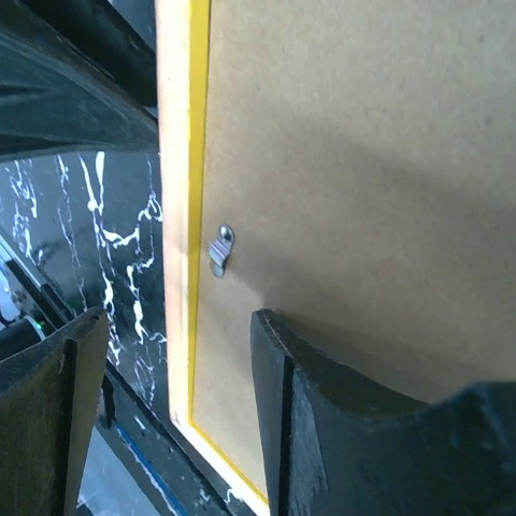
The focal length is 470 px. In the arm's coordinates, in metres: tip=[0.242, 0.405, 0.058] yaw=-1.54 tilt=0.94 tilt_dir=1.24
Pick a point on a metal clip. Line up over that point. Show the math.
Metal clip: pixel (220, 247)
Spot straight below the gripper: (232, 289)
Gap right in the picture: about -0.007 m
Gap up in the picture: about 0.014 m
Picture right, in the arm's axes = (cos(yaw), sin(yaw)) = (cos(-1.54), sin(-1.54)) = (0.031, -1.000)
Picture up, in the arm's axes = (-sin(yaw), cos(yaw)) = (1.000, 0.031)
Move = gap right * picture right + gap up * picture up = -0.007 * (0.031, -1.000) + 0.014 * (1.000, 0.031) = (0.014, 0.007) m
New position = tip + move = (0.242, 0.405) + (0.014, 0.007) = (0.256, 0.412) m
Distance to move = sqrt(0.014^2 + 0.007^2) = 0.016 m
Already lined up (within 0.02 m)? 0.016 < 0.02, so yes
